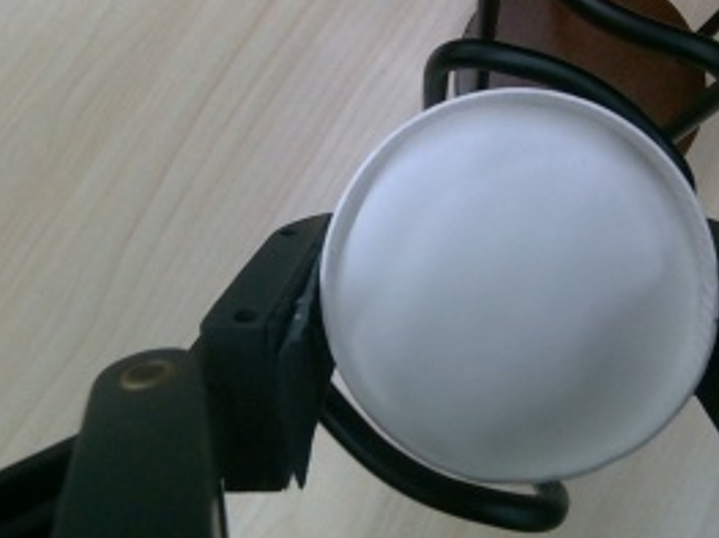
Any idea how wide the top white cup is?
~2.1 inches

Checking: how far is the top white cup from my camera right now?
~3.2 inches

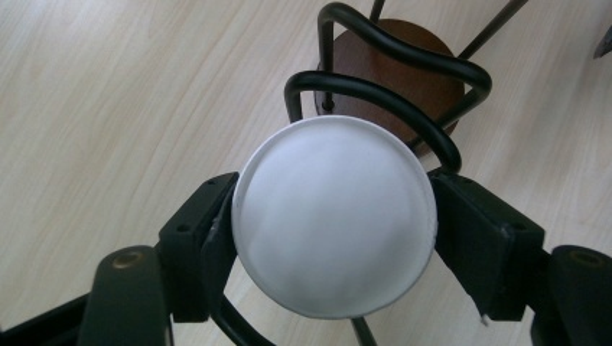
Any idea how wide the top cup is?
~2.1 inches

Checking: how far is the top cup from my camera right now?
~3.2 inches

